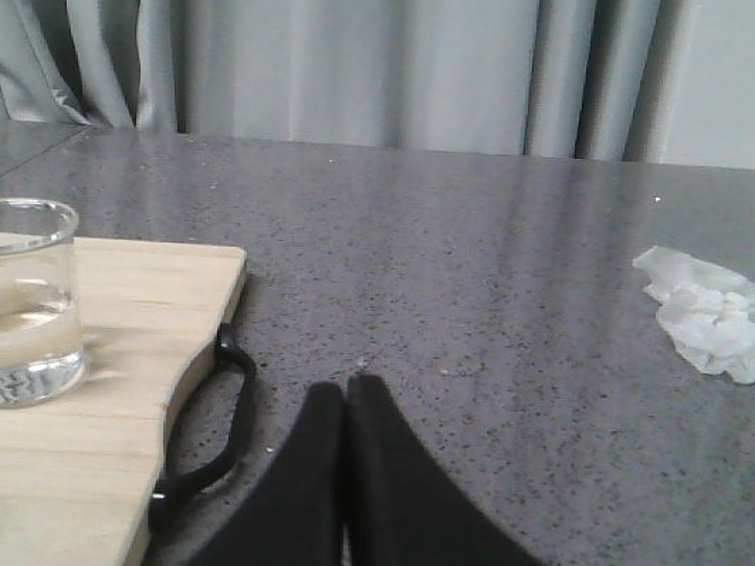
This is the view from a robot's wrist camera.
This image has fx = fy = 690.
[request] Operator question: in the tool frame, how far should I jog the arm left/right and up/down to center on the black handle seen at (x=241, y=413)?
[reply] left 1.5 inches; down 3.0 inches
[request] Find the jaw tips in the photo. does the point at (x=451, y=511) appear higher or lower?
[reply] lower
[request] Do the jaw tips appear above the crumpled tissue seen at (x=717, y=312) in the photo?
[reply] no
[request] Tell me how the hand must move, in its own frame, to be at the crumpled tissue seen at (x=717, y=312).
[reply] right 7.2 inches; down 3.2 inches; forward 8.1 inches
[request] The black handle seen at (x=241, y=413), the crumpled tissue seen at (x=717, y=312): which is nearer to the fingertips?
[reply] black handle
